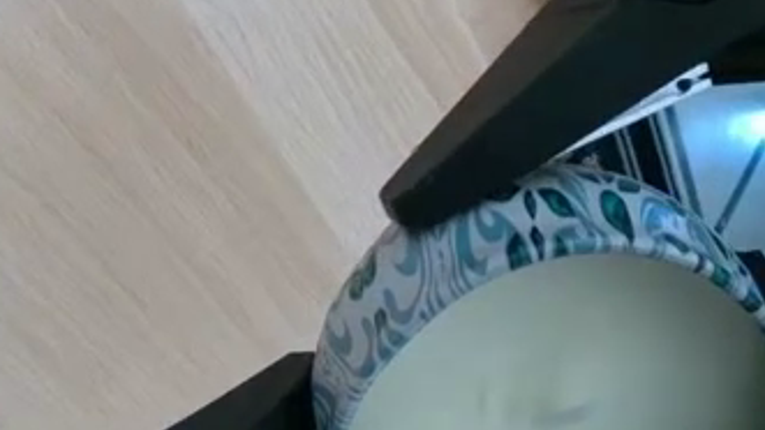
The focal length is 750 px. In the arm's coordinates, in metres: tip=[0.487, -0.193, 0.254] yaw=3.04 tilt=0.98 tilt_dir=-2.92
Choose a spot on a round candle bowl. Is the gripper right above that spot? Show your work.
Round candle bowl: pixel (553, 426)
Going straight down, the gripper lands at: (530, 373)
Error right in the picture ≈ -0.011 m (measured parallel to the ground, though from here the point appears right of the landing spot)
Error up in the picture ≈ -0.003 m
Picture right, in the arm's axes = (cos(yaw), sin(yaw)) = (cos(3.04), sin(3.04)) = (-0.995, 0.101)
Picture up, in the arm's axes = (-sin(yaw), cos(yaw)) = (-0.101, -0.995)
Move = error right · picture right + error up · picture up = -0.011 · (-0.995, 0.101) + (-0.003) · (-0.101, -0.995) = (0.011, 0.002) m
Target = tip + move = (0.487, -0.193) + (0.011, 0.002) = (0.498, -0.191) m
Distance to move = √(0.011² + 0.002²) = 0.011 m
Lined up (within 0.02 m)? 0.011 < 0.02, so yes
